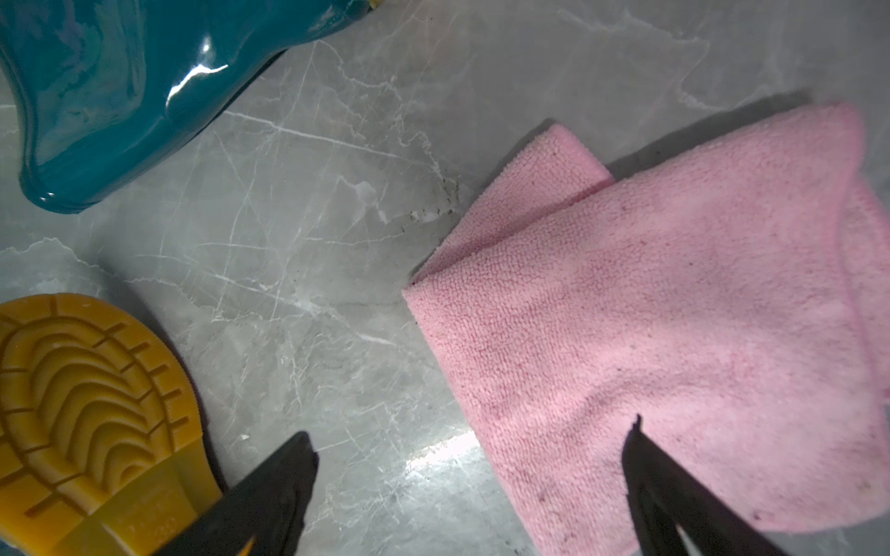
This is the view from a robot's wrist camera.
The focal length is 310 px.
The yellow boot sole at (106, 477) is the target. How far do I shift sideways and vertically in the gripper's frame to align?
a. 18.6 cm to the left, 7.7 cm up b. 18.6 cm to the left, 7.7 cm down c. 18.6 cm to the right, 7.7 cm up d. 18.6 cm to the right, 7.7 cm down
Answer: b. 18.6 cm to the left, 7.7 cm down
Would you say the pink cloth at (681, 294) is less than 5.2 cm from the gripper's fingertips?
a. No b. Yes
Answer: a. No
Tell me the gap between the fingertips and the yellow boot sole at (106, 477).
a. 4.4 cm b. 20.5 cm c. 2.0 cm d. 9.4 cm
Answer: b. 20.5 cm
